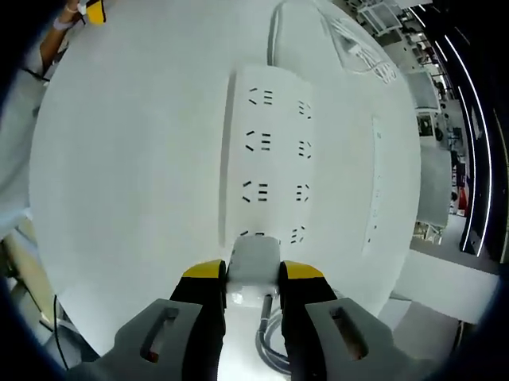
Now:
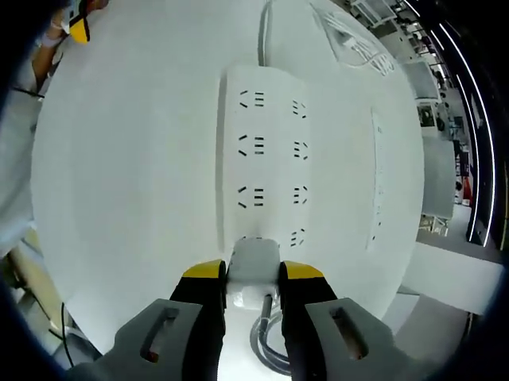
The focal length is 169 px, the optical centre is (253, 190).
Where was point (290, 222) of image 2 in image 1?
[291, 219]
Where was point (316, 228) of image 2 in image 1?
[315, 228]
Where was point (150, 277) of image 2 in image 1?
[148, 270]
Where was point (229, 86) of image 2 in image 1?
[238, 83]
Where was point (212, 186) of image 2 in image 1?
[216, 180]
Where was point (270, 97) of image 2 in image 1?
[278, 96]
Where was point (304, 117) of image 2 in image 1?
[309, 117]
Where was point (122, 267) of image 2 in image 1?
[120, 259]
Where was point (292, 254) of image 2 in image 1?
[292, 252]
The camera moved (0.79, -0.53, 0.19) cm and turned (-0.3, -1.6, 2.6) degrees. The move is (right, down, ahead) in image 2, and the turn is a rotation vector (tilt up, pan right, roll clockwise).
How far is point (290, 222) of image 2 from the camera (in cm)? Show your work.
In image 1: (291, 219)
Lens distortion: small
Corrected for the turn = (291, 219) rotated by (0.3, 1.6, -2.6) degrees = (297, 216)
Disparity in x = 297 - 290 = 7 px, too small to triangulate
Depth by eye ≈ 15.9 cm
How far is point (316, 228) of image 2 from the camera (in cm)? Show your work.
In image 1: (315, 228)
Lens distortion: small
Corrected for the turn = (315, 228) rotated by (0.3, 1.6, -2.6) degrees = (322, 224)
Disparity in x = 322 - 316 = 6 px, too small to triangulate
Depth by eye ≈ 21.3 cm
